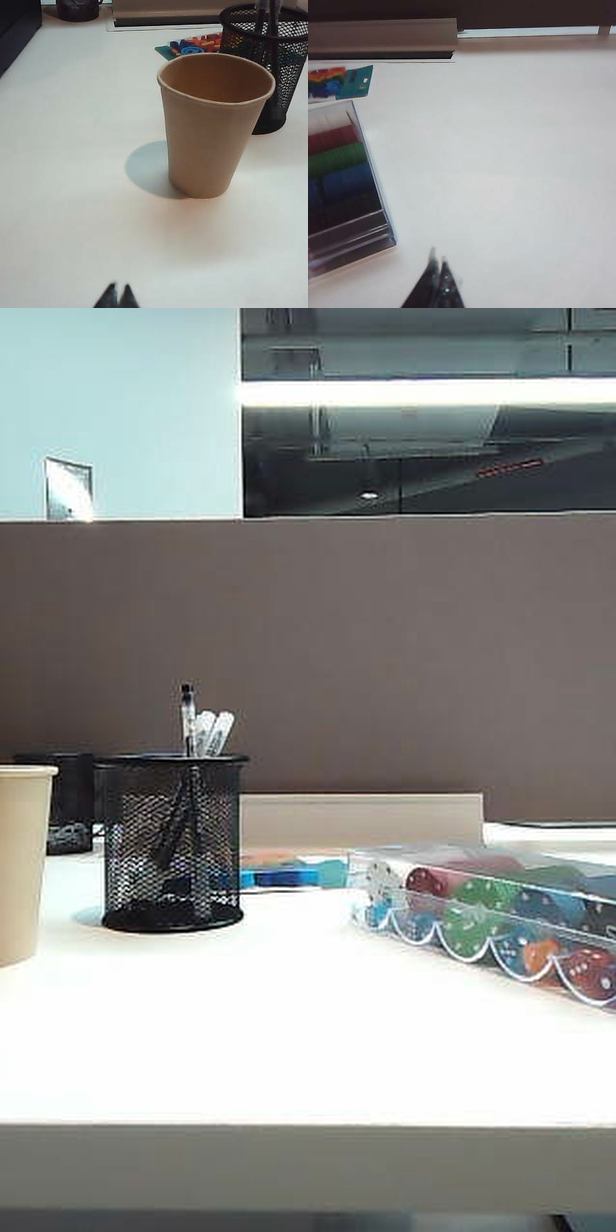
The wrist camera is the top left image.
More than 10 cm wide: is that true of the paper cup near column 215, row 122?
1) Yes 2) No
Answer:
2
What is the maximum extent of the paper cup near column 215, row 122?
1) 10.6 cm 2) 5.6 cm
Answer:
1
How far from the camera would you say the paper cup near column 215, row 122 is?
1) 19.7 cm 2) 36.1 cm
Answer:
1
